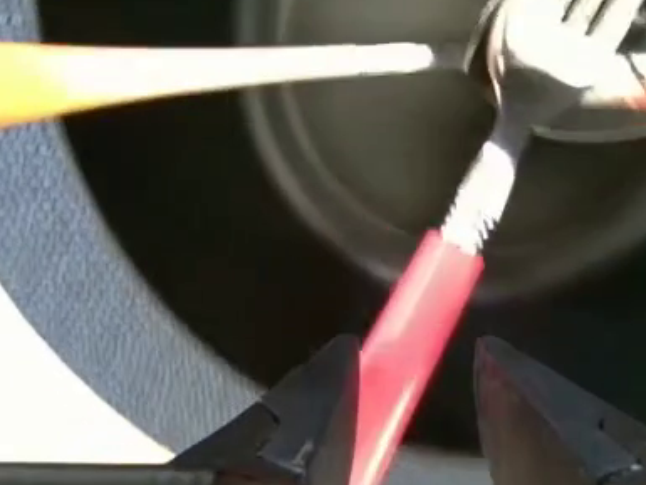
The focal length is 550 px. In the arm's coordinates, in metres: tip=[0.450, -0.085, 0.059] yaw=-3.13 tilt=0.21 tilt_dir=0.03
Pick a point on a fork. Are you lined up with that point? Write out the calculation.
Fork: at (406, 338)
Going straight down, the gripper lands at: (417, 363)
Offset right in the picture ≈ -0.001 m
Offset up in the picture ≈ 0.009 m
Picture right, in the arm's axes = (cos(yaw), sin(yaw)) = (cos(-3.13), sin(-3.13)) = (-1.000, -0.012)
Picture up, in the arm's axes = (-sin(yaw), cos(yaw)) = (0.012, -1.000)
Move = offset right × picture right + offset up × picture up = -0.001 × (-1.000, -0.012) + 0.009 × (0.012, -1.000) = (0.001, -0.009) m
Target = tip + move = (0.450, -0.085) + (0.001, -0.009) = (0.451, -0.094) m
Distance to move = √(0.001² + (-0.009)²) = 0.009 m
Lined up (within 0.02 m)? 0.009 < 0.02, so yes
